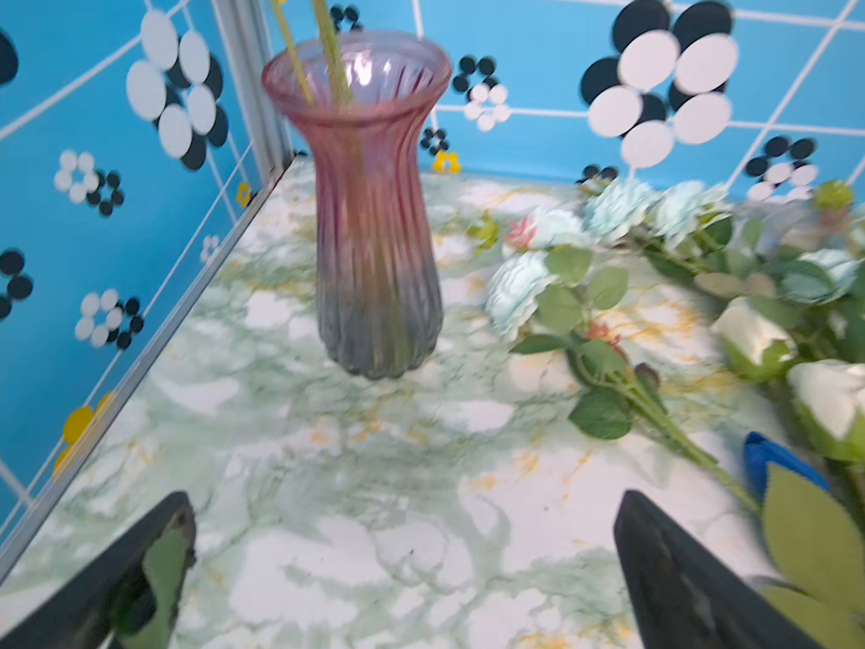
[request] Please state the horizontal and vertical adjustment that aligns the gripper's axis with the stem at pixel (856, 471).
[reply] Go 28.4 centimetres right and 13.6 centimetres down.
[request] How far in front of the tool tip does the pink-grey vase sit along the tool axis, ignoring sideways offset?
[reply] About 19.2 centimetres along the axis.
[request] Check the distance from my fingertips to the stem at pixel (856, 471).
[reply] Looks like 33.7 centimetres.
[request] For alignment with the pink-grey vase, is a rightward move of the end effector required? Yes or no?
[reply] no
